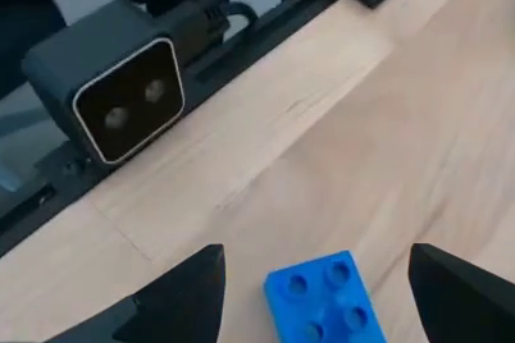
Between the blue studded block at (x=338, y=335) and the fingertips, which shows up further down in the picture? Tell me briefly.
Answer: In the picture, the blue studded block at (x=338, y=335) appears further down.
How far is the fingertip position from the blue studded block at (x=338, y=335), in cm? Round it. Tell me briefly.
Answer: I estimate 4cm.
